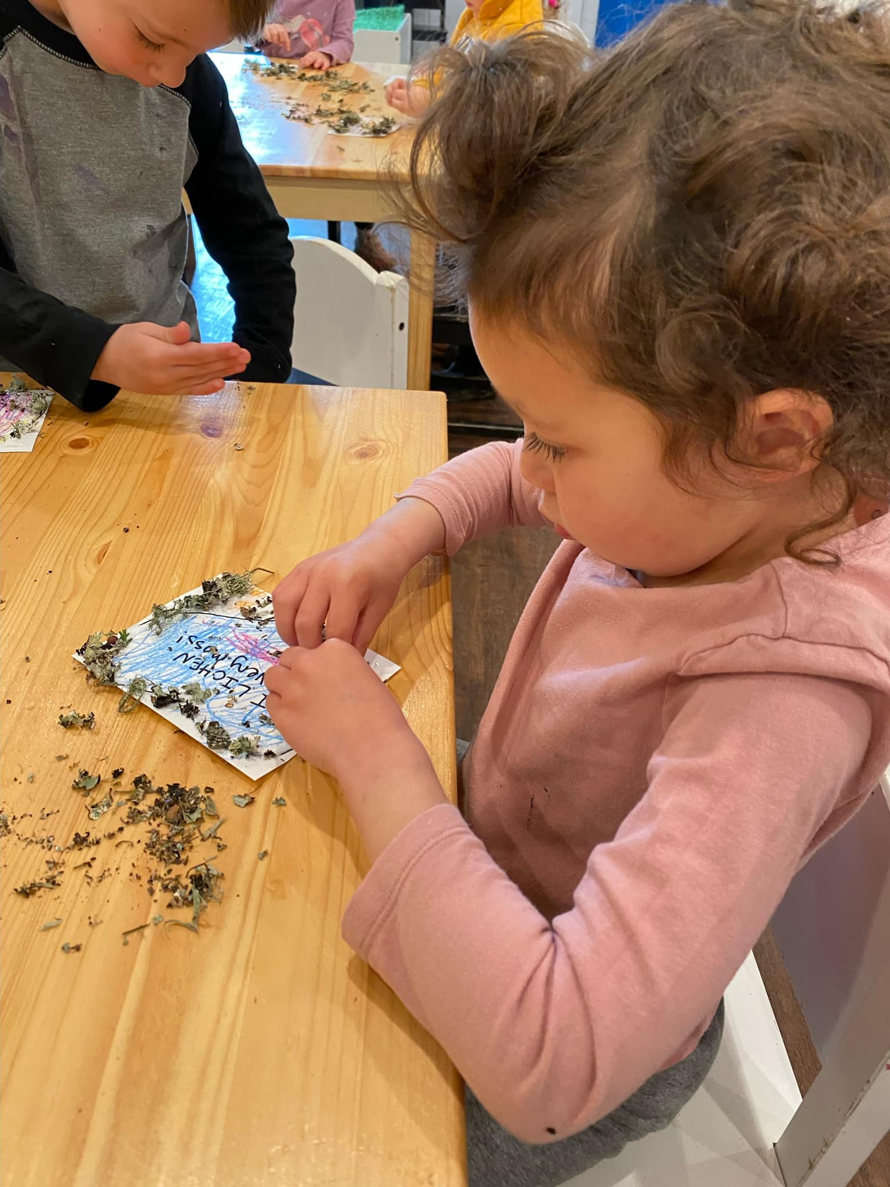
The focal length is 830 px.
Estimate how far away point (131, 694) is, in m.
0.581
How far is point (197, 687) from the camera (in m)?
0.560
